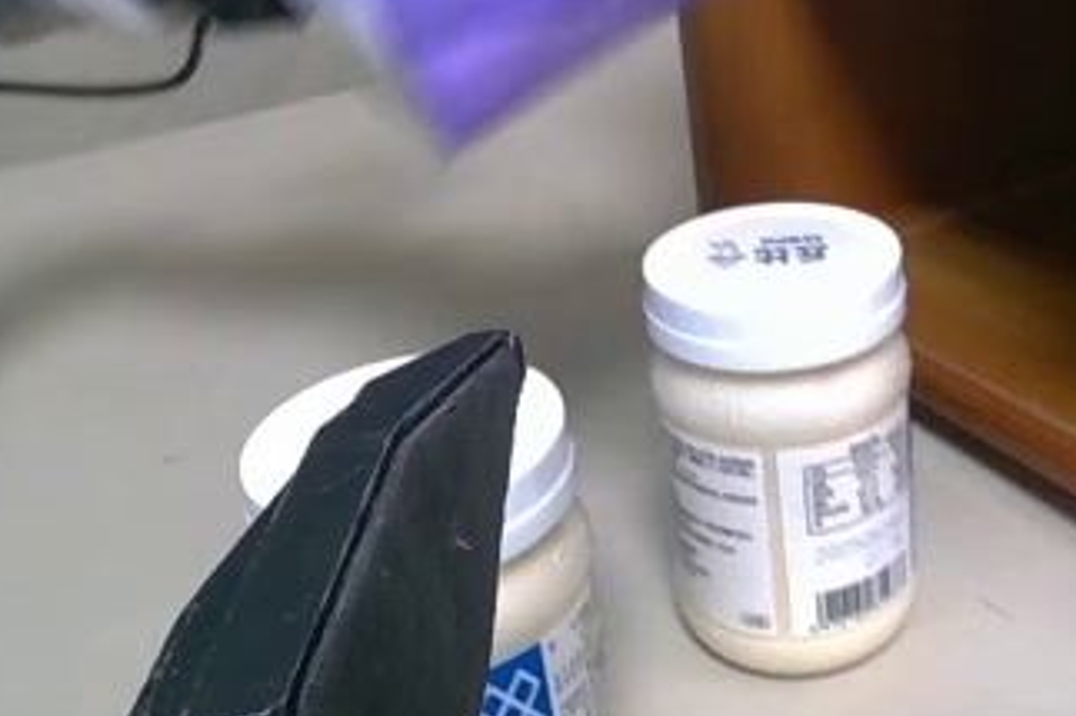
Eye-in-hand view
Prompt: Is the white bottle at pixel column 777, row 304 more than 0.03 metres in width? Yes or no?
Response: Yes.

